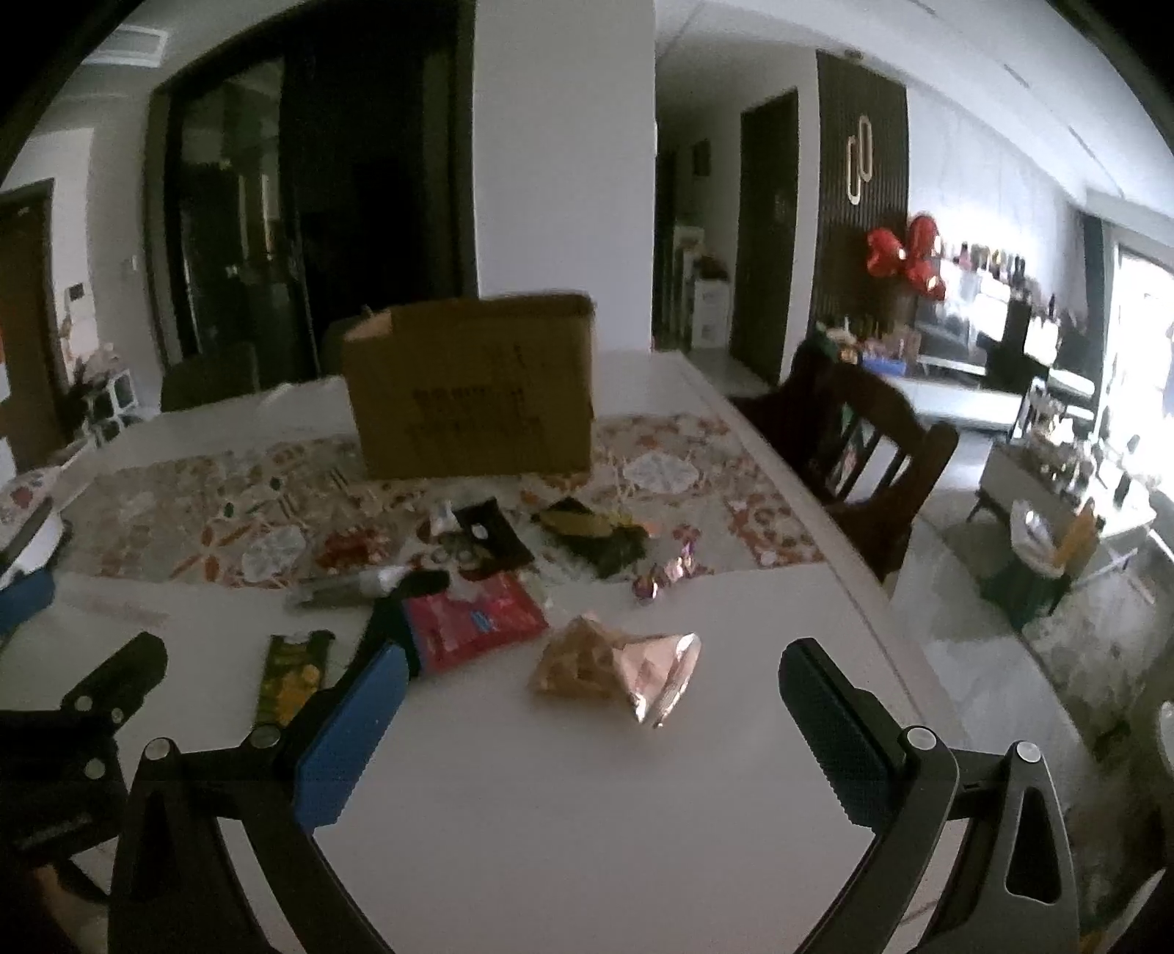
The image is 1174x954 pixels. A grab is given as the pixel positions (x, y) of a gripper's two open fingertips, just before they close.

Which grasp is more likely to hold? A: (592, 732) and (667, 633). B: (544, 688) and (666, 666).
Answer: A

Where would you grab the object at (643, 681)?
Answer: [[581, 740], [647, 627]]

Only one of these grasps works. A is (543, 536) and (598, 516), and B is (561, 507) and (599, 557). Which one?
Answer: A

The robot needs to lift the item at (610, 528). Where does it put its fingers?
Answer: [[542, 549], [612, 514]]

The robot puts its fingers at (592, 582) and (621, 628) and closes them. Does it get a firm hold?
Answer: No

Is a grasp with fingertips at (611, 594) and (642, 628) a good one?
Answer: No

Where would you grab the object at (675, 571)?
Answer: [[637, 610], [688, 575]]

